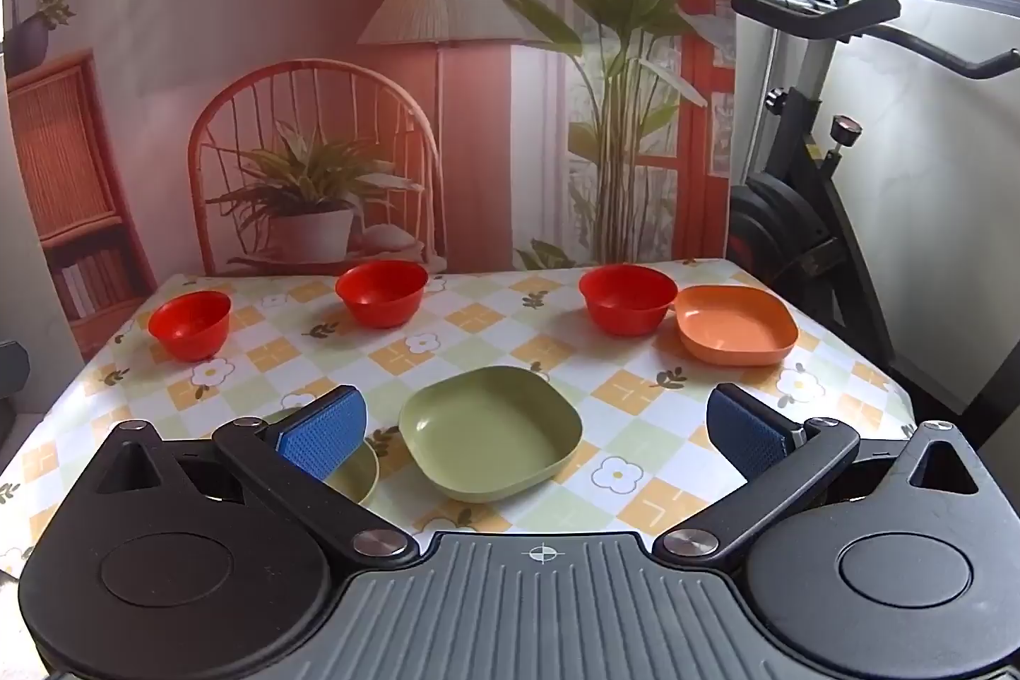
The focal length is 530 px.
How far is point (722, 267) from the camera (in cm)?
79.4
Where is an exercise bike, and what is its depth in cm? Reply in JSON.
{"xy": [830, 167], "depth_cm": 81.1}
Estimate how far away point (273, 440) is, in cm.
8.9
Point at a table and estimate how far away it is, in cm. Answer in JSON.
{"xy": [830, 393], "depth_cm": 51.0}
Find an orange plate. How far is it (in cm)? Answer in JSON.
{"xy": [738, 333], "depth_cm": 61.5}
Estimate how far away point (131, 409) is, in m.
0.46
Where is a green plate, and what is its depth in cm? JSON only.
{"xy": [491, 432], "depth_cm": 47.3}
